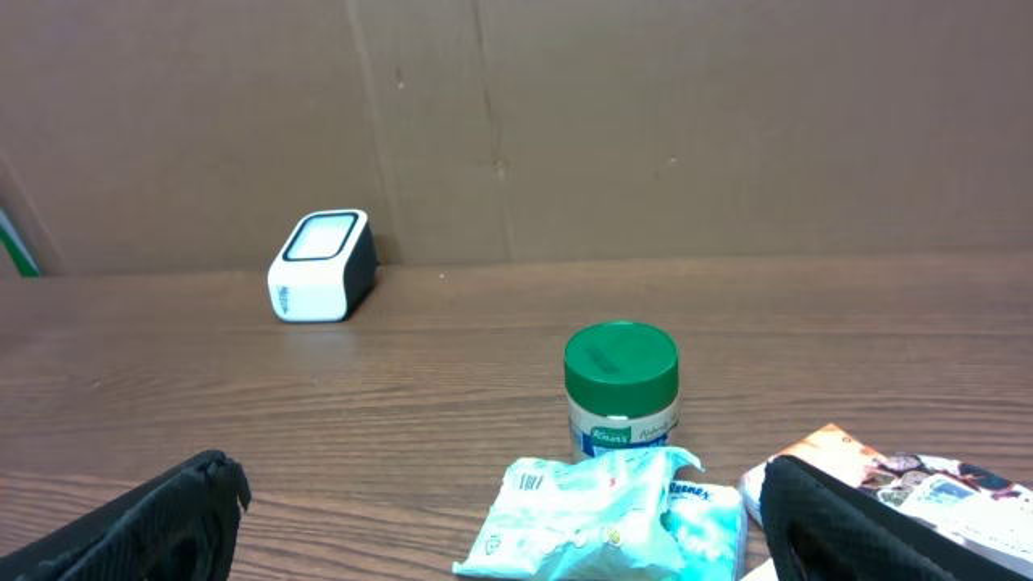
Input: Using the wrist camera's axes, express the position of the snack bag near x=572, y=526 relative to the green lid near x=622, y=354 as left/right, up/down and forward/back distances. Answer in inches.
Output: 1.3 left, 3.2 down, 1.6 back
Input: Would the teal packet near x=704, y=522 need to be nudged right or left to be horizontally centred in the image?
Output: left
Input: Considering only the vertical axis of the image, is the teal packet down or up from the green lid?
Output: down
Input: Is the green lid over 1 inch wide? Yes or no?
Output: yes
